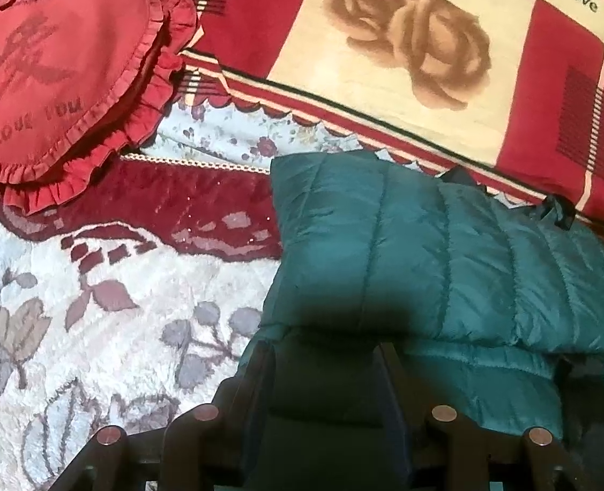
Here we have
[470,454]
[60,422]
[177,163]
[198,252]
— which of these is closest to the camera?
[470,454]

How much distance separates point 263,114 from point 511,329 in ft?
1.054

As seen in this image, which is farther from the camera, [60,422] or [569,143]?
[569,143]

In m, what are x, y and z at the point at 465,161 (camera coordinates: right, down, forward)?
(0.182, -0.099, 0.333)

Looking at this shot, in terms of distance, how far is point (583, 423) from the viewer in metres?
0.126

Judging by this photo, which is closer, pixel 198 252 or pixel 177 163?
pixel 198 252

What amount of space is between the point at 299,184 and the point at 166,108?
0.235 m

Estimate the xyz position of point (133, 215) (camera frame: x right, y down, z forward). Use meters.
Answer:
(-0.184, -0.036, 0.328)

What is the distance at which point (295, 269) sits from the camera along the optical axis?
0.196 m

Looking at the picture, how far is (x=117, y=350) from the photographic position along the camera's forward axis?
20.3cm

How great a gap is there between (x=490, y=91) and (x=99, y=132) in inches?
18.10

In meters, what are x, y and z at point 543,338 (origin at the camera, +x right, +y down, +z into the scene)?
(0.150, 0.055, 0.160)

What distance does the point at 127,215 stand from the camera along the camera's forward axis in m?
0.327

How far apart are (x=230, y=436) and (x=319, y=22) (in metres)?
0.396

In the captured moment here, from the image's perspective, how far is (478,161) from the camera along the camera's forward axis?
330mm

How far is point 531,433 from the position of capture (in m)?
0.059

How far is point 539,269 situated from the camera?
0.184 meters

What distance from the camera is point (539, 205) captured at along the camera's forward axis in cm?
33.2

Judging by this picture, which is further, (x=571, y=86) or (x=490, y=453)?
(x=571, y=86)

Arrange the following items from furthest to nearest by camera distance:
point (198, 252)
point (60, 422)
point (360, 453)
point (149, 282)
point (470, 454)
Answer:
1. point (198, 252)
2. point (149, 282)
3. point (60, 422)
4. point (360, 453)
5. point (470, 454)

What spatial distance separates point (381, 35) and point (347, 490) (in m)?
0.411

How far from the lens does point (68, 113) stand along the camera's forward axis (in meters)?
0.283

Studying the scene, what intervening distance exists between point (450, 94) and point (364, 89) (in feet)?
0.323
